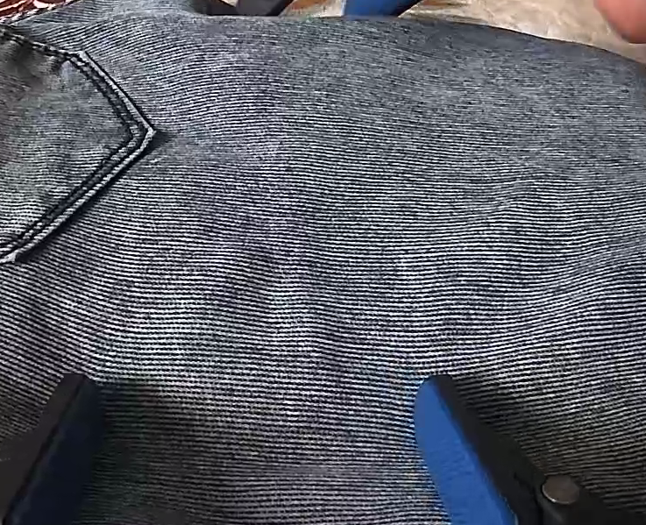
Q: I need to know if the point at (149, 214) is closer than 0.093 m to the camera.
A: No
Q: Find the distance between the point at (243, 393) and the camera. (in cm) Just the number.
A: 11.5
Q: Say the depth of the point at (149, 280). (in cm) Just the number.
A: 12.7
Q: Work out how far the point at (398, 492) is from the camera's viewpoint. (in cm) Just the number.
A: 10.3
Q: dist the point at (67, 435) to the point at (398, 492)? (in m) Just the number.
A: 0.065
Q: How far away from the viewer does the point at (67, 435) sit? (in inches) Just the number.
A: 3.4
